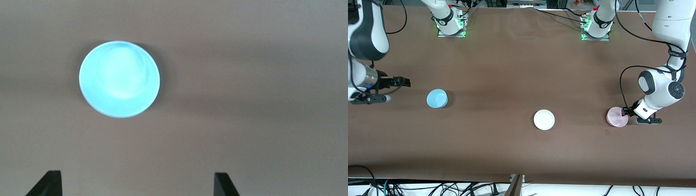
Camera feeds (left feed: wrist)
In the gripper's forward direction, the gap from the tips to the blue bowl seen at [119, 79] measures 11 in.
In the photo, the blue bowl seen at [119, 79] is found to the left of the gripper.
